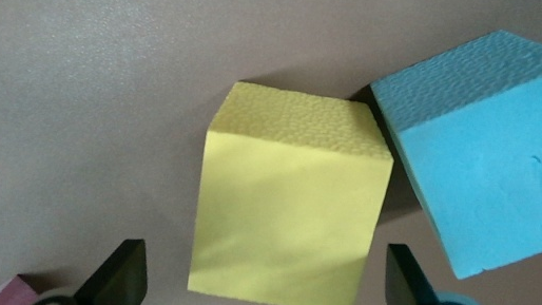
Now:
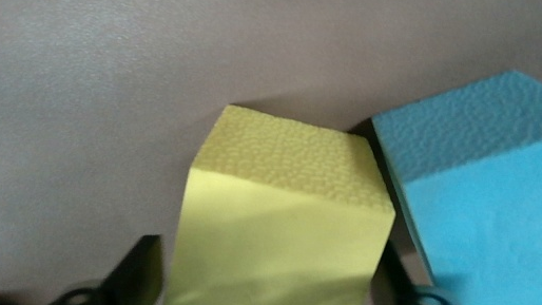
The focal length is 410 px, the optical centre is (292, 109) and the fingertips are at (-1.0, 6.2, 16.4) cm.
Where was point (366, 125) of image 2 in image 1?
[365, 91]
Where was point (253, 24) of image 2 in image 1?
[255, 5]
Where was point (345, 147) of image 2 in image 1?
[347, 111]
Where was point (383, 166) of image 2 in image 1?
[382, 125]
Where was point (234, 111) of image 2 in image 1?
[243, 86]
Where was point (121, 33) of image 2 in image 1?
[134, 22]
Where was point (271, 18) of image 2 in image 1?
out of view
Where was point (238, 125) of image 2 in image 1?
[248, 97]
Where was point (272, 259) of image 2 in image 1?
[286, 210]
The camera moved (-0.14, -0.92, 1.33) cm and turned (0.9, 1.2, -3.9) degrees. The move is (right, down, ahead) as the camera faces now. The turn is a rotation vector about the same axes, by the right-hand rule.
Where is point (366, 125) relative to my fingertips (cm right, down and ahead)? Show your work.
Same point in image 1: (365, 91)
Lens distortion: small
Without the rotation = (365, 91) rotated by (-0.9, -1.2, 3.9) degrees = (357, 102)
Shift in y = 102 − 125 = -23 px
Pixels from centre = 102 − 109 = -7 px
Depth = (focal length × move down − pixels from centre × move ahead) ÷ shift = (410 × (-0.92) − (-7) × 1.33) ÷ (-23) = (-377.2 − (-9.31)) ÷ (-23) = -367.89 ÷ (-23) = 16.0 cm
Right of the camera = (x − centre x) × depth ÷ focal length = (366 − 292) × 16.0 ÷ 410 = 2.9 cm
Down from the camera = (y − centre y) × depth ÷ focal length = (125 − 109) × 16.0 ÷ 410 = 0.6 cm
Offset = (right, down, depth) − fingertips = (2.9, 0.6, 16.0) − (-1.0, 6.2, 16.4) = (3.9, -5.6, -0.4) cm
Is that point where the fingertips would close? no
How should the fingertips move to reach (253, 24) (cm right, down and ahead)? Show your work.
Same point in image 1: (255, 5)
Lens distortion: small
Without the rotation = (255, 5) rotated by (-0.9, -1.2, 3.9) degrees = (253, 9)
Shift in y = 9 − 24 = -15 px
Pixels from centre = 9 − 109 = -100 px
Depth = (focal length × move down − pixels from centre × move ahead) ÷ shift = (410 × (-0.92) − (-100) × 1.33) ÷ (-15) = (-377.2 − (-133)) ÷ (-15) = -244.2 ÷ (-15) = 16.3 cm
Right of the camera = (x − centre x) × depth ÷ focal length = (253 − 292) × 16.3 ÷ 410 = -1.6 cm
Down from the camera = (y − centre y) × depth ÷ focal length = (24 − 109) × 16.3 ÷ 410 = -3.4 cm
Offset = (right, down, depth) − fingertips = (-1.6, -3.4, 16.3) − (-1.0, 6.2, 16.4) = (-0.6, -9.6, -0.1) cm
Is that point where the fingertips would close? no
